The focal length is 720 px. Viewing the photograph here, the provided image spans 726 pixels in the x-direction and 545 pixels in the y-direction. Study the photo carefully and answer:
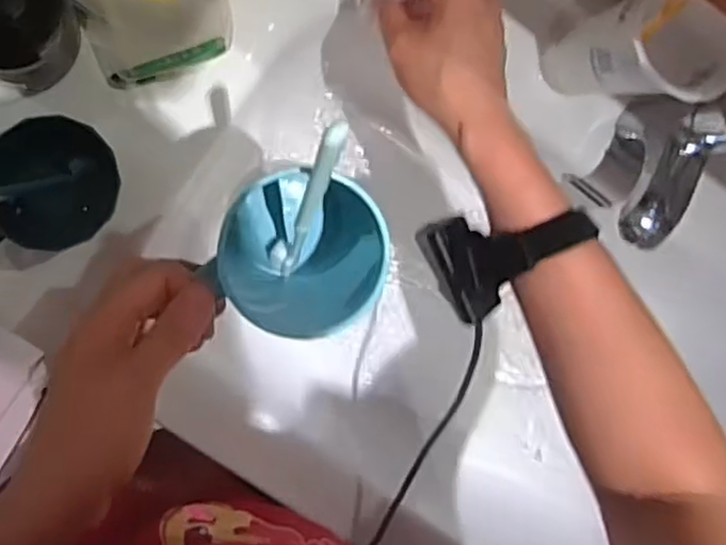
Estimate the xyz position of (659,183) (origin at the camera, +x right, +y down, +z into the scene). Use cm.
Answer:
(22.3, -7.1, 58.3)

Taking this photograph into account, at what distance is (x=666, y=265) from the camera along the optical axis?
2.491 ft

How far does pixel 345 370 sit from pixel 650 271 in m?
0.322

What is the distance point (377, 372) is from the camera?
0.748m

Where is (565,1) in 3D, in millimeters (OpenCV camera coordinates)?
(168, -228, 608)

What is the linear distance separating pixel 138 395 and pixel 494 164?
0.810 feet

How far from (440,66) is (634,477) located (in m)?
0.252

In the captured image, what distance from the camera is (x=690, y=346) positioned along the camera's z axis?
77.1cm

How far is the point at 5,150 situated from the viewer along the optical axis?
0.490 m

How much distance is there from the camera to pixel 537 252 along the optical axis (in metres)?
0.438

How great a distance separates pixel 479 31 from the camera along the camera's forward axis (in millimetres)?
449

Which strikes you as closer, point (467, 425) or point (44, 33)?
point (44, 33)

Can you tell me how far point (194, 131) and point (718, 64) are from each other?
0.383 m

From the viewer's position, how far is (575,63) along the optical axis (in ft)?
1.956

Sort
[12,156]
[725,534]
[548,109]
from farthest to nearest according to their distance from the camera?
[548,109]
[12,156]
[725,534]

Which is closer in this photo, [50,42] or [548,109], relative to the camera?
[50,42]

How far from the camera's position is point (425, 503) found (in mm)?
731

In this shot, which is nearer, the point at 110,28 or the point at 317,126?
the point at 110,28

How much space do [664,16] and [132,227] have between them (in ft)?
1.369

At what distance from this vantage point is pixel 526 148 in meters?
0.452

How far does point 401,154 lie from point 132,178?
0.291 m

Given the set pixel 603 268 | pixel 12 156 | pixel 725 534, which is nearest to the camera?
pixel 725 534

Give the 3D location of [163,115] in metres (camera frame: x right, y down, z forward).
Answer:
(-0.157, -0.123, 0.541)
